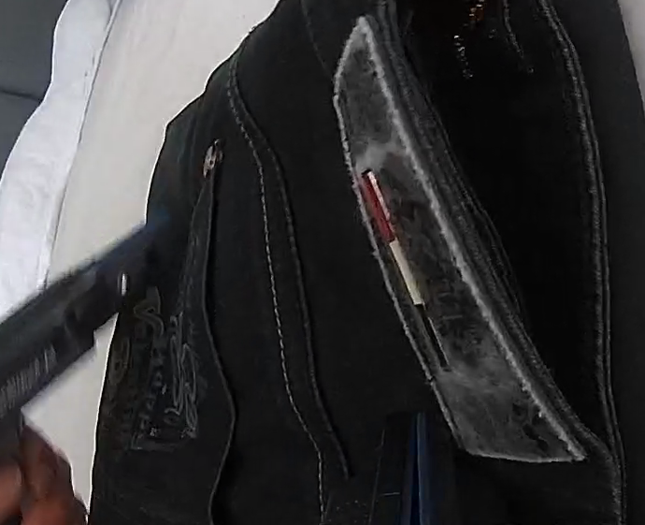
1. Give me the depth of the spot at 395,55. Report lengths in cm.
approximately 10.4 cm
2. Measure the spot at 395,55 to the spot at 616,186, straight line. Report lengths in cm.
approximately 5.4 cm
3. Camera-to-spot at 574,511 range? Report lengths in cm.
approximately 9.7 cm
4. Give me the direct distance from the spot at 574,511 to the spot at 55,209. Report lengths in cm.
approximately 114.6 cm
5. depth from camera for the spot at 545,395
Report lengths in cm.
approximately 9.6 cm
6. In this image, is the spot at 55,209 over 200 cm away from the camera?
nope
7. Give me the depth of the spot at 616,186. Report lengths in cm.
approximately 11.2 cm
